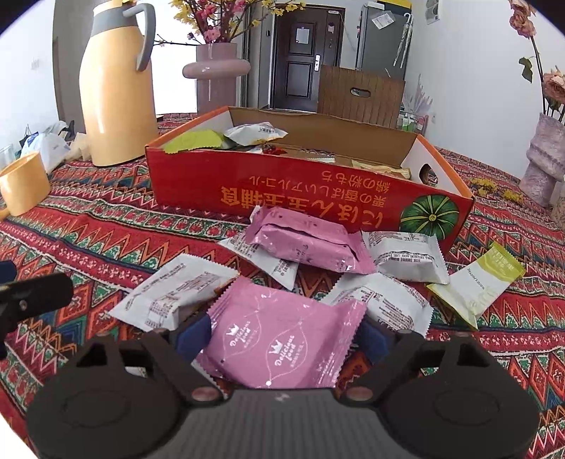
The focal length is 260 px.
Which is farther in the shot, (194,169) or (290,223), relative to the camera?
(194,169)

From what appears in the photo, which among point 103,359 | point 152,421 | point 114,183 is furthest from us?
point 114,183

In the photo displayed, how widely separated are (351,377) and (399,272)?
9.2cm

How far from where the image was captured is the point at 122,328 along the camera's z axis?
15.2 cm

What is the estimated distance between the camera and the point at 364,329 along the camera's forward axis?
116 mm

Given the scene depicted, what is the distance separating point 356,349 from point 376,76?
4.005ft

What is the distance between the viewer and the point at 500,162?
2.551ft

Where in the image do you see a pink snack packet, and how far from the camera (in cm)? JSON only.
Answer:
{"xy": [283, 339], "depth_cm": 11.7}

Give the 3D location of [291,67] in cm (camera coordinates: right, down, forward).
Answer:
(14.1, -328.6, 376.2)

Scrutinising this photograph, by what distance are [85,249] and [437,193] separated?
1.087 ft

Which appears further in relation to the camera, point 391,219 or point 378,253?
point 391,219

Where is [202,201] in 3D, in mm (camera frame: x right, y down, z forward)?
(-81, -54, 255)

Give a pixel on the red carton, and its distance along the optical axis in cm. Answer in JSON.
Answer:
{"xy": [283, 190], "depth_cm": 22.7}

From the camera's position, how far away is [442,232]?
21.6 cm

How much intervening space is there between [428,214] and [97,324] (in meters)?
0.29

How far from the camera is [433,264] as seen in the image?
181mm

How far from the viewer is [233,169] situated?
0.727 ft

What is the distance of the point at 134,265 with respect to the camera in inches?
7.85

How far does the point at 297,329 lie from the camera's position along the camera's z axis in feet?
0.40
